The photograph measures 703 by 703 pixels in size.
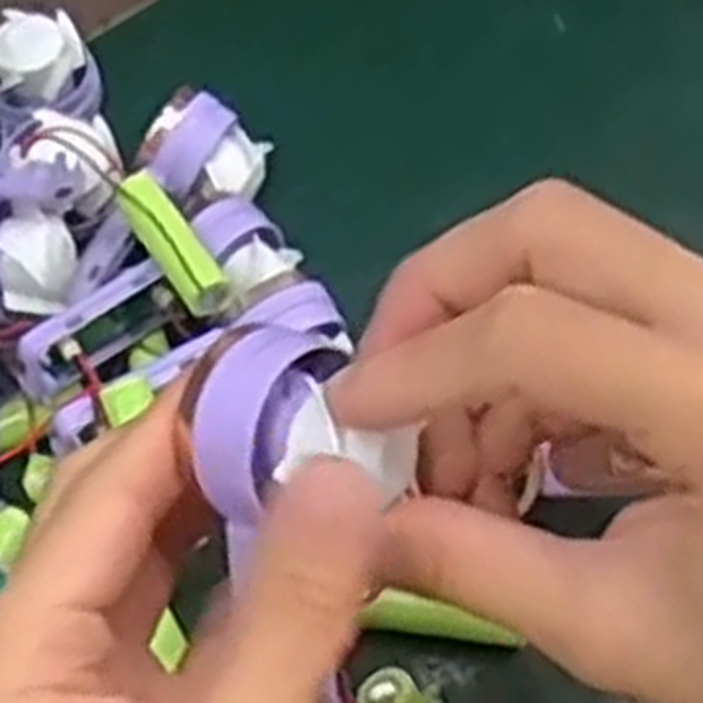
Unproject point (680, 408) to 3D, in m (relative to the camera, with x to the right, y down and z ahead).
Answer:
(0.055, 0.009, 0.245)

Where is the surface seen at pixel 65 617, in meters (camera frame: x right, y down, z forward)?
(-0.051, 0.048, 0.267)

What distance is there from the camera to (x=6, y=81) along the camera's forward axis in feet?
1.60

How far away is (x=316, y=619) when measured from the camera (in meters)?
0.25

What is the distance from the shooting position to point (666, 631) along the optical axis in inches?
10.26

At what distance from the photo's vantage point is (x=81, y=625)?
10.60 inches

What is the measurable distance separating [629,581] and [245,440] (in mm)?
76

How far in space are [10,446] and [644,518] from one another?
0.758ft

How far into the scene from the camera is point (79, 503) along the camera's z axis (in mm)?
279

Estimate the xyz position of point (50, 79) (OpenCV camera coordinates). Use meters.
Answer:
(-0.101, -0.091, 0.489)

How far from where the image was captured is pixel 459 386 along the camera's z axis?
25.3cm

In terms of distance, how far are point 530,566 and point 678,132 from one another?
0.909 ft

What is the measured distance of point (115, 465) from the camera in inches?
11.12

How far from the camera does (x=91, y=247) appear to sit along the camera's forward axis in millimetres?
450

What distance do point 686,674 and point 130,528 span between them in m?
0.11

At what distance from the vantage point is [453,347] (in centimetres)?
25.2
